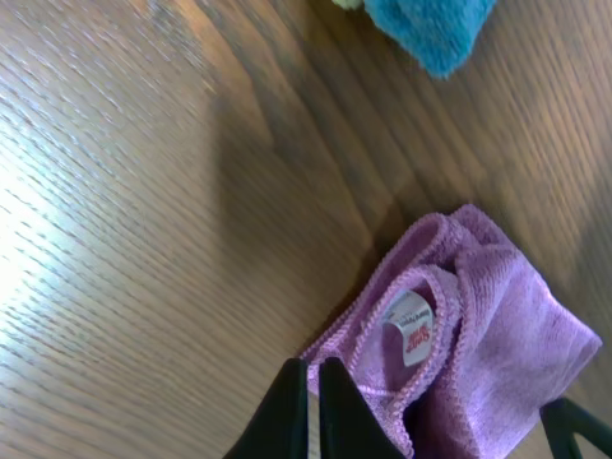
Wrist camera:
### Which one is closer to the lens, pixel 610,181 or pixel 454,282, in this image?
pixel 454,282

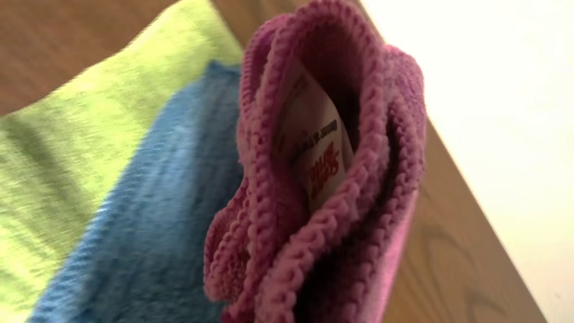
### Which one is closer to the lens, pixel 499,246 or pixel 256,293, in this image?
pixel 256,293

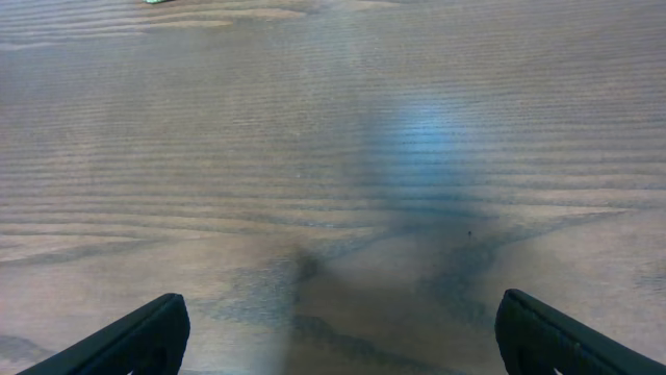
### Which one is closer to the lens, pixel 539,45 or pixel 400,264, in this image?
pixel 400,264

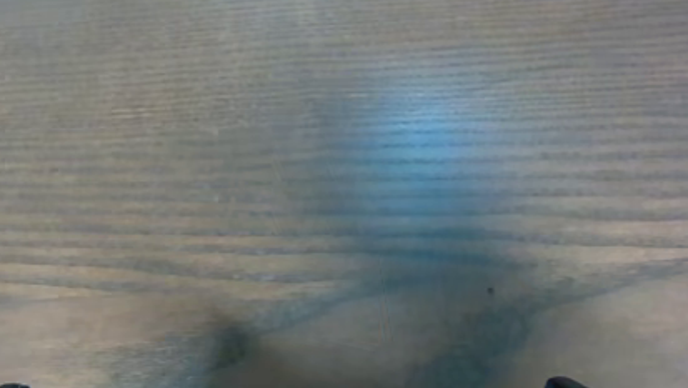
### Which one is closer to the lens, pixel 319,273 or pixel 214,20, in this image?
pixel 319,273

